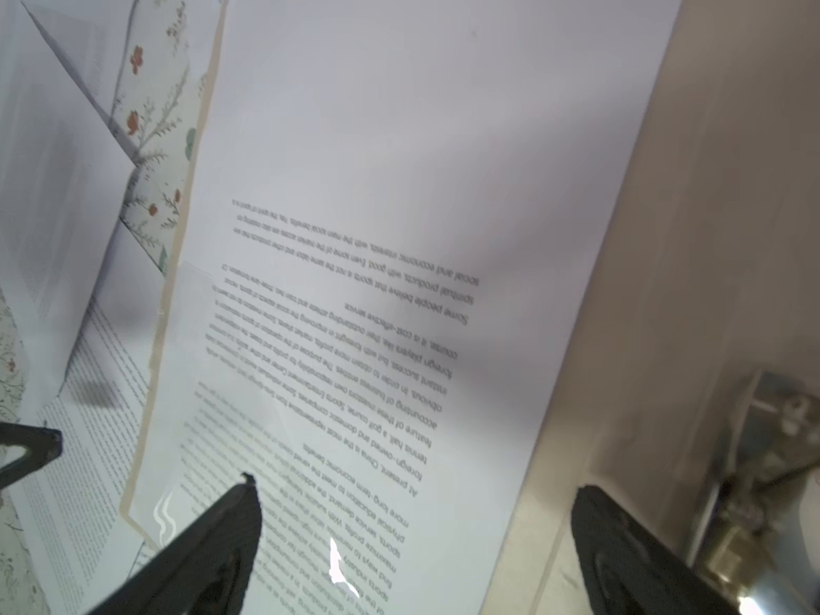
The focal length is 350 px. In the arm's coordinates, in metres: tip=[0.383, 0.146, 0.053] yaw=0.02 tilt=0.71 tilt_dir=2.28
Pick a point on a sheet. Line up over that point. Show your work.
Sheet: pixel (415, 153)
Going straight down, the gripper lands at: (461, 463)
Offset right in the picture ≈ -0.016 m
Offset up in the picture ≈ 0.108 m
Picture right, in the arm's axes = (cos(yaw), sin(yaw)) = (cos(0.02), sin(0.02)) = (1.000, 0.020)
Picture up, in the arm's axes = (-sin(yaw), cos(yaw)) = (-0.020, 1.000)
Move = offset right × picture right + offset up × picture up = -0.016 × (1.000, 0.020) + 0.108 × (-0.020, 1.000) = (-0.018, 0.108) m
New position = tip + move = (0.383, 0.146) + (-0.018, 0.108) = (0.365, 0.254) m
Length of the move = √((-0.018)² + 0.108²) = 0.109 m
Lined up before the move (within 0.02 m)? 0.109 ≥ 0.02, so no
